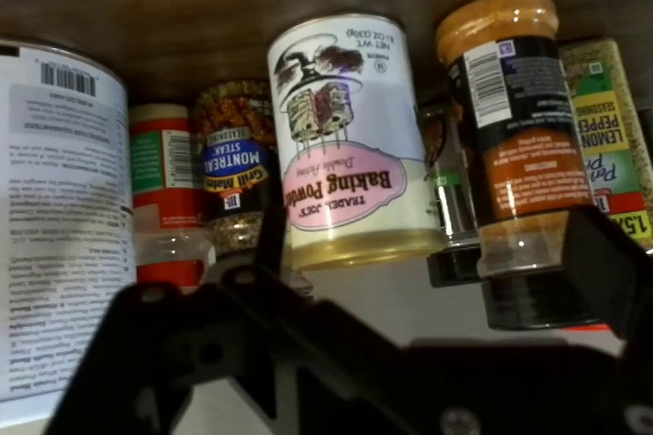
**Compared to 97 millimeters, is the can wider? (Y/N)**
N

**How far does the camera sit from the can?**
Around 205 millimeters

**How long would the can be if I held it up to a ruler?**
Around 101 millimeters

